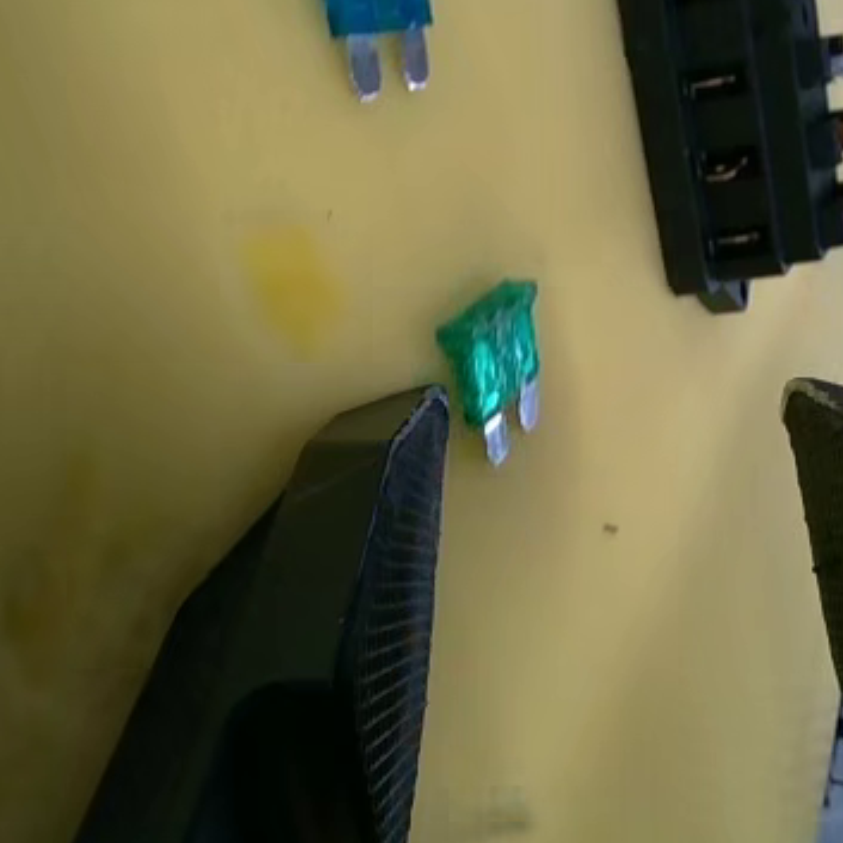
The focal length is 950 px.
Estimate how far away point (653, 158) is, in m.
0.18
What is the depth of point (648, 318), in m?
0.18
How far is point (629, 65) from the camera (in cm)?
17.7
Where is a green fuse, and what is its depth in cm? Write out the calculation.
Pixel: (490, 357)
Edge pixels: (486, 293), (492, 465)
Apparent size = sqrt((492 - 486)^2 + (465 - 293)^2) = 172 px
Real size ≈ 2.1 cm
Distance = focal length * real size / apparent size = 950 * 2.1 / 172 = 11.6 cm
